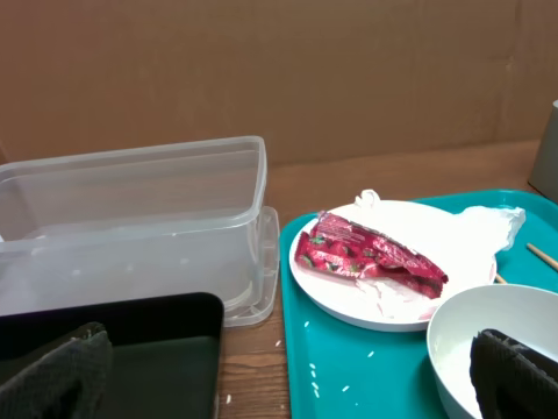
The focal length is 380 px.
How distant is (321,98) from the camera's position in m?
0.557

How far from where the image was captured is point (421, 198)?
468 mm

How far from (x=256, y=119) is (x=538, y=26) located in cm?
41.9

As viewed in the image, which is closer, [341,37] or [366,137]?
[341,37]

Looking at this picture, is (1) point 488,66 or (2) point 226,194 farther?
(1) point 488,66

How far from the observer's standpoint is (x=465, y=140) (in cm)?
58.9

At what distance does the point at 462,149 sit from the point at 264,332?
1.469 ft

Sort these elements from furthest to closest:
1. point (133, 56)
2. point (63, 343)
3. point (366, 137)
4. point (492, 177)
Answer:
point (366, 137) > point (133, 56) > point (492, 177) > point (63, 343)

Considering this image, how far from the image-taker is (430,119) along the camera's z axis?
572 millimetres

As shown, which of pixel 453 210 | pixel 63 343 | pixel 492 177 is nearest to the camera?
pixel 63 343

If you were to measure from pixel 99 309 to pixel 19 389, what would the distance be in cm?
25.9

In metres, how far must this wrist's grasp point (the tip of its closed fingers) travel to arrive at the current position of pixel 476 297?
0.214

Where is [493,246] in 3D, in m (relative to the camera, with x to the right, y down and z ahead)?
(0.185, 0.031, 0.316)

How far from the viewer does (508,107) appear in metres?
0.563

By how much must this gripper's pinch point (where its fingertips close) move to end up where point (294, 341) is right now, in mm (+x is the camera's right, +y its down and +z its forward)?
(10, 68, 197)

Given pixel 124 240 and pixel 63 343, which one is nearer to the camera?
pixel 63 343

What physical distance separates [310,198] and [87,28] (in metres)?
0.373

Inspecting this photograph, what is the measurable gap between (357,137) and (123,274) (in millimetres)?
405

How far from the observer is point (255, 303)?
0.336 meters

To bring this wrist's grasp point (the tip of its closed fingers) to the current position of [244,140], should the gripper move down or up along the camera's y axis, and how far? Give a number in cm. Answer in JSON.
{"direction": "up", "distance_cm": 11.0}

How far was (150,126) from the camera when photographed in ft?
1.896

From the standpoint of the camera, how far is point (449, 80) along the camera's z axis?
545 mm

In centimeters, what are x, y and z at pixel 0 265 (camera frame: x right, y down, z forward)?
(-23.2, 4.7, 32.1)

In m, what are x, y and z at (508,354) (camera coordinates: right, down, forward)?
(0.049, 0.031, 0.079)

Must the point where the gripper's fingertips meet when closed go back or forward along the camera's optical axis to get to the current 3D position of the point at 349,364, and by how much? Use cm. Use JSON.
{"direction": "forward", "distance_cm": 18.0}

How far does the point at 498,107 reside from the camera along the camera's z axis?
1.847ft

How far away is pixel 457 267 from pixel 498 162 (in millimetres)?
295
